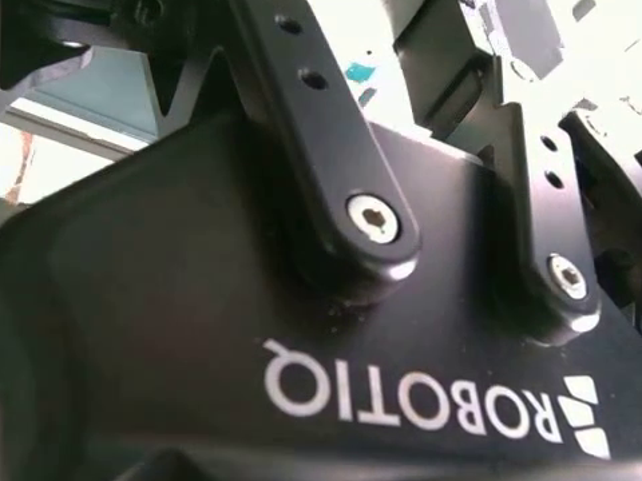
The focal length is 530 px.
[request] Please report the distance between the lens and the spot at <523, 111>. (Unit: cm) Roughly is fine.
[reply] Somewhere near 11 cm.
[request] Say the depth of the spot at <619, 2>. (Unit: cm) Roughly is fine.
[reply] Depth: 36 cm.
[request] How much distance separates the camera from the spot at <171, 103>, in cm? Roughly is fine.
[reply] Estimated at 12 cm.
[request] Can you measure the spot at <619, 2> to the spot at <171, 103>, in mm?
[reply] 364 mm
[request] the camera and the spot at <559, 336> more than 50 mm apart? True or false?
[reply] True
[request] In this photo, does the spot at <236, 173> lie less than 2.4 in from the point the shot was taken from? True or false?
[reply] False
